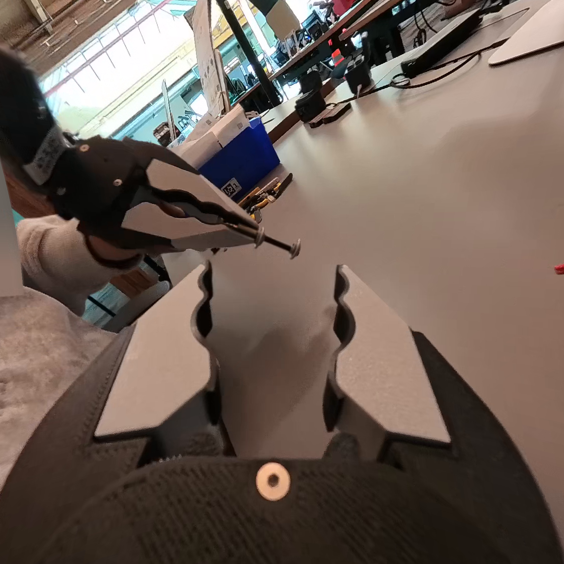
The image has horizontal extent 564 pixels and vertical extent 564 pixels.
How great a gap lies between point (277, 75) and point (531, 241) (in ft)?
10.991

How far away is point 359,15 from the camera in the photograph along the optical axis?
212.1 cm

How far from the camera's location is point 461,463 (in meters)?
0.056

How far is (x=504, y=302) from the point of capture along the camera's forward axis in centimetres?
16.3

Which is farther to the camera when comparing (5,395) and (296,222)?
(296,222)

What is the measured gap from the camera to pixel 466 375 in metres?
0.148

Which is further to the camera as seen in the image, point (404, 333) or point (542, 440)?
point (542, 440)

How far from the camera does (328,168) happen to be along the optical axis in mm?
461

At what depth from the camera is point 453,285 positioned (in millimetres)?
189

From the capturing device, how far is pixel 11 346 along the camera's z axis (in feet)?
0.696

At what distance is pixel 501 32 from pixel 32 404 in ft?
2.406

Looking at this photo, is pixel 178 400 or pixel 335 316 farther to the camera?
pixel 335 316

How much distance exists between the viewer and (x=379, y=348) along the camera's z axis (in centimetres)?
8.3

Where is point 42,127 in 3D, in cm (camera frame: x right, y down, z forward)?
(-15.6, -10.0, 18.0)

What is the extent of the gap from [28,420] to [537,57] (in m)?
0.597

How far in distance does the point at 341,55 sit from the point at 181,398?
4632mm

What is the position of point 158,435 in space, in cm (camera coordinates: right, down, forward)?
(-2.7, 3.4, 6.0)

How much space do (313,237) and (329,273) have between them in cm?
8.0

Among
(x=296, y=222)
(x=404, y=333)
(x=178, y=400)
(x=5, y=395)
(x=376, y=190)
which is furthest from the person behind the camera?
(x=296, y=222)

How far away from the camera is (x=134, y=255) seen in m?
0.304

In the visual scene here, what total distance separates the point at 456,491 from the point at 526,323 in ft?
0.449

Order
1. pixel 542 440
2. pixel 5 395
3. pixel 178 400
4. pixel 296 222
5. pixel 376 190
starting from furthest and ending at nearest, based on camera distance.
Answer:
1. pixel 296 222
2. pixel 376 190
3. pixel 5 395
4. pixel 542 440
5. pixel 178 400

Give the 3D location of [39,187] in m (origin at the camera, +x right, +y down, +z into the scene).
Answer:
(-0.182, -0.071, 0.207)
